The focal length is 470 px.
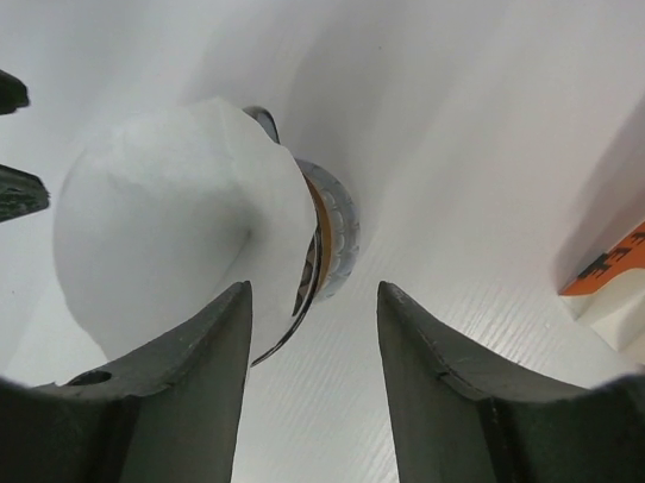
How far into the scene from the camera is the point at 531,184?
31.9cm

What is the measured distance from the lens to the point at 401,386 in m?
0.108

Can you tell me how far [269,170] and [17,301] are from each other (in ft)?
1.090

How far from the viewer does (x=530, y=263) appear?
0.321 metres

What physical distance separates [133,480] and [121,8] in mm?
397

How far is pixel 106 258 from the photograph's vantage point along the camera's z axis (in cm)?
18.9

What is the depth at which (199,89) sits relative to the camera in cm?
35.6

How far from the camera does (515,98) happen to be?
12.55 inches

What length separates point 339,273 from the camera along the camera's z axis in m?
0.336

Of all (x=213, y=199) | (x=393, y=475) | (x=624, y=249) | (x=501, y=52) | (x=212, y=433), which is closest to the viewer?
(x=212, y=433)

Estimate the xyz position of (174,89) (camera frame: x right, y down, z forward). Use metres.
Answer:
(-0.115, -0.118, 0.359)

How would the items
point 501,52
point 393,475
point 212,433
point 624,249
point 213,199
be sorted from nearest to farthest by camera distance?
1. point 212,433
2. point 213,199
3. point 624,249
4. point 501,52
5. point 393,475

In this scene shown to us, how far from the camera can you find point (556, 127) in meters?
0.315

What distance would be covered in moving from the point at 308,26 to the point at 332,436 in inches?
11.99

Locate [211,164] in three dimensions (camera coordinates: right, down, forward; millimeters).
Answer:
(-42, -29, 176)

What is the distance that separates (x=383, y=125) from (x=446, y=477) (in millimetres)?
289

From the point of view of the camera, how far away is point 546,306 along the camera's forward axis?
0.320 metres

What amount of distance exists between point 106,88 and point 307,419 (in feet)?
1.000

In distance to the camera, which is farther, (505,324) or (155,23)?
(155,23)

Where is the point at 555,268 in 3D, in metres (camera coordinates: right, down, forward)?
(0.159, 0.018, 0.318)

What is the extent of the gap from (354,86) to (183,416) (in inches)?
11.84

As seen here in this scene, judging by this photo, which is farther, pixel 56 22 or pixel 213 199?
pixel 56 22

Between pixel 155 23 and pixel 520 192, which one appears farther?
pixel 155 23
